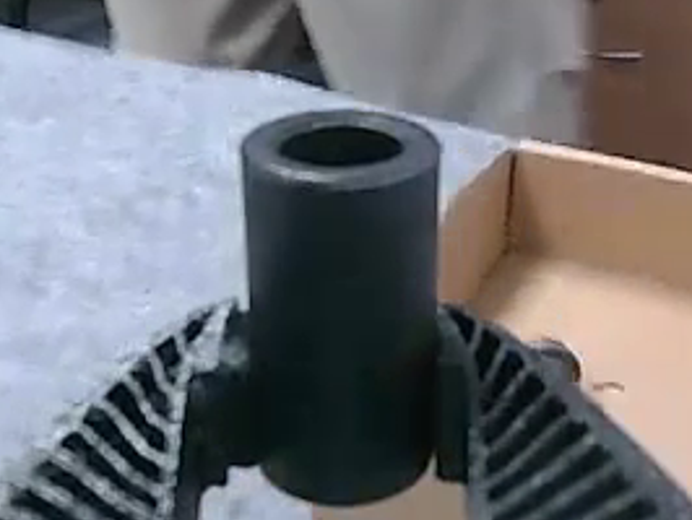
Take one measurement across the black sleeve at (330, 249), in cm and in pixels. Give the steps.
Actual size ≈ 4.1 cm
Endpoints: (330, 110), (330, 505)
Size in pixels = 505 - 110 = 395 px
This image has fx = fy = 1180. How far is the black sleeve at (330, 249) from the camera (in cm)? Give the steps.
Depth = focal length · actual size / size in pixels = 1180 · 4.1 / 395 = 12.2 cm
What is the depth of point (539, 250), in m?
0.418
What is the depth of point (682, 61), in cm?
127.0
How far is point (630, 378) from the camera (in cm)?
35.9
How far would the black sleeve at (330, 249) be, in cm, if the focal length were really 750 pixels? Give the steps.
Depth = focal length · actual size / size in pixels = 750 · 4.1 / 395 = 7.8 cm
